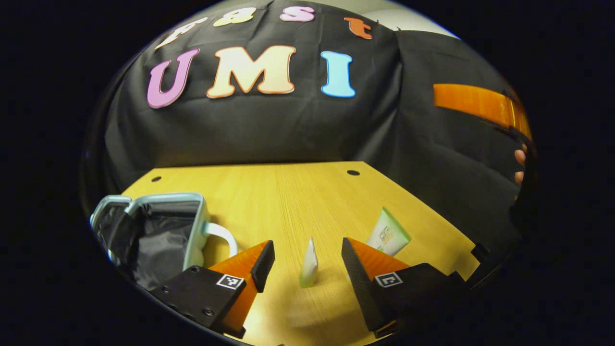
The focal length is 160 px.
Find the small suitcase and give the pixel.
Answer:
[192,226]

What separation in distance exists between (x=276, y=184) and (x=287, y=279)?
33.5cm

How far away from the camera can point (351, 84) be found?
0.54 meters

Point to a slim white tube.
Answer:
[309,263]

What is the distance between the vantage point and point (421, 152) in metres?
0.55

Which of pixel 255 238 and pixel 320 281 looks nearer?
pixel 320 281

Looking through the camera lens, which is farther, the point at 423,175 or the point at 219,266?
the point at 423,175

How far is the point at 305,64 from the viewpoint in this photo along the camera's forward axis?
0.47 meters

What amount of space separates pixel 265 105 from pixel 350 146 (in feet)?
1.42

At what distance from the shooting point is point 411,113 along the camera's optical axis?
22.11 inches

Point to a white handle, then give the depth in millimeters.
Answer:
(224, 234), 209 millimeters

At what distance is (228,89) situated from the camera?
1.462 feet

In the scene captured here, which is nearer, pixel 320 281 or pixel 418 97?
pixel 320 281

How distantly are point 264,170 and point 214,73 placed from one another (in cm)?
51.5

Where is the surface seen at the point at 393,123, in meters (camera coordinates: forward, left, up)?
(0.654, -0.439, 0.306)

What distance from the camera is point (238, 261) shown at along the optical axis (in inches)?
3.70

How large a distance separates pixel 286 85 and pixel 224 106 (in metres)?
0.26

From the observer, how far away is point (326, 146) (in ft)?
2.18

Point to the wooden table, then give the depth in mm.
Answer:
[288, 192], 440 mm

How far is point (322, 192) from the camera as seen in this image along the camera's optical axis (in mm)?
450

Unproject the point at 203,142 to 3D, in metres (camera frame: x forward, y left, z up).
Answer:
(0.525, 0.432, 0.164)
